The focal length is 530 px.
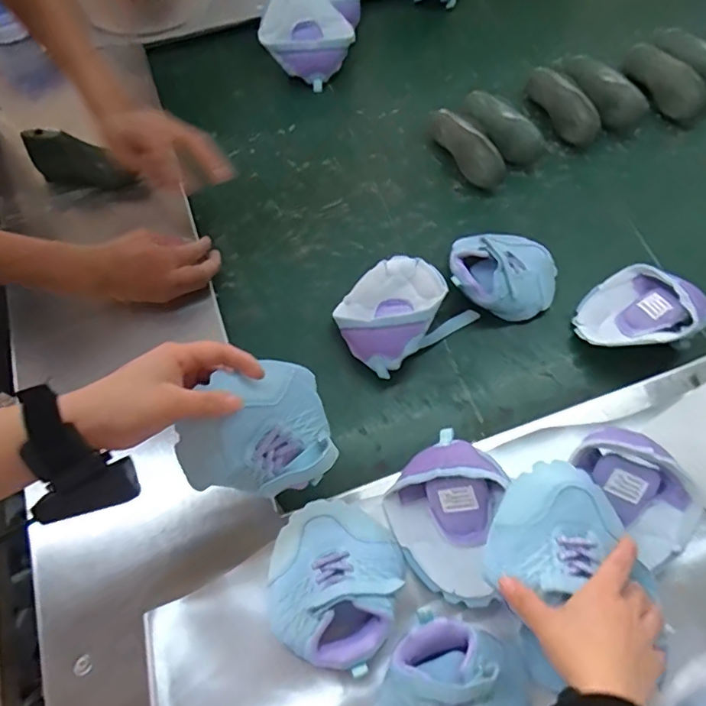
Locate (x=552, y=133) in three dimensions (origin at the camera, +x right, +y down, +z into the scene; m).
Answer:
(0.302, -0.333, 0.807)

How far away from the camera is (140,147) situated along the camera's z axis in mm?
596

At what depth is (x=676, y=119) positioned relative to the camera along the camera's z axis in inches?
31.06

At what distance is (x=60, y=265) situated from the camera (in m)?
0.591

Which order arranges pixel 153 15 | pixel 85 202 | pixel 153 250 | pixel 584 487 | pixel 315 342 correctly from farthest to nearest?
pixel 153 15, pixel 85 202, pixel 315 342, pixel 153 250, pixel 584 487

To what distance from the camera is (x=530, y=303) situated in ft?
2.112

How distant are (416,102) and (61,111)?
21.82 inches

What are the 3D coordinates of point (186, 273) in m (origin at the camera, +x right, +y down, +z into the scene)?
(-0.195, -0.093, 0.624)

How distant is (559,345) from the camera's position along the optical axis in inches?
25.56

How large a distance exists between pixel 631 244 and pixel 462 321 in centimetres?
26.3

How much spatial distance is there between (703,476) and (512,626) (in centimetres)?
25.5

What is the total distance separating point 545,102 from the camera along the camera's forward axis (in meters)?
0.794

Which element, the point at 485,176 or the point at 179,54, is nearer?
the point at 485,176

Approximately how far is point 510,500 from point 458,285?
25.7 cm

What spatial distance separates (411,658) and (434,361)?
0.318 m

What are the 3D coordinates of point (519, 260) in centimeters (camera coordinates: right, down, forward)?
(20.5, -11.4, 65.5)

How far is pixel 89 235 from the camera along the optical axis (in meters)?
0.757

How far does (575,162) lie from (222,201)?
1.671 ft

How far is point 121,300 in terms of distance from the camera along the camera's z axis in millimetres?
642

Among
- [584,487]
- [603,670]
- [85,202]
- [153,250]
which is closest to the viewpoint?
[603,670]

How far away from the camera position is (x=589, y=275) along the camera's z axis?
690 mm

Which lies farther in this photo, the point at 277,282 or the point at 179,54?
the point at 179,54

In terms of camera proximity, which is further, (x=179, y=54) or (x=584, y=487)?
(x=179, y=54)
